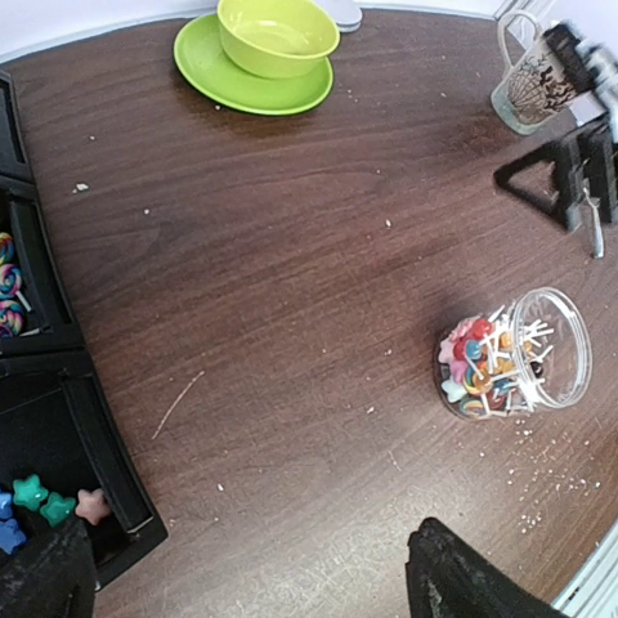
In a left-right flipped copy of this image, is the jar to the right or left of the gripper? Left
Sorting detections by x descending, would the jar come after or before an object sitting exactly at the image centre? Before
